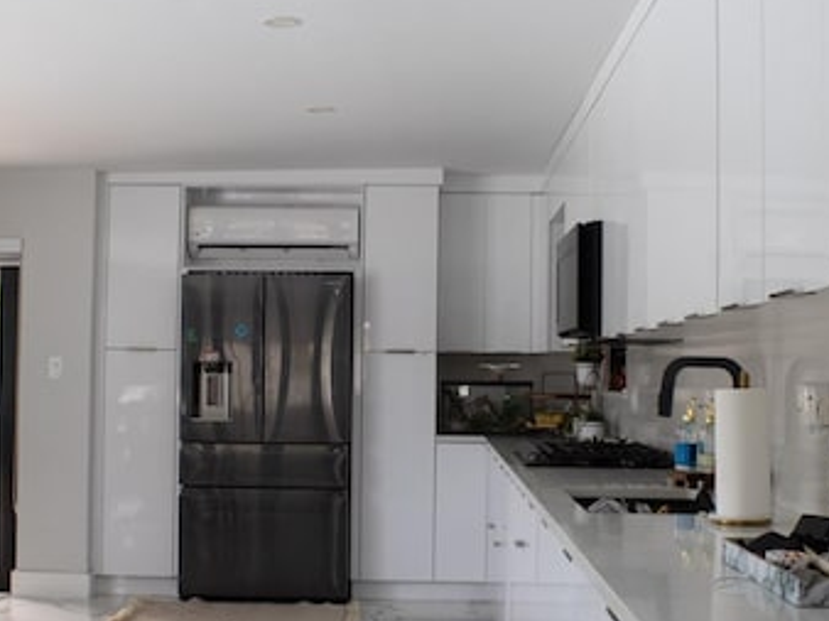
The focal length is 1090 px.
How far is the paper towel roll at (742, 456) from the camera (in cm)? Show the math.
Edges: (743, 387), (742, 526)
True size ~ 32.5 cm
Size in pixels = sqrt((743 - 742)**2 + (526 - 387)**2) = 139 px
Depth = focal length * true size / size in pixels = 1090 * 32.5 / 139 = 254.9 cm
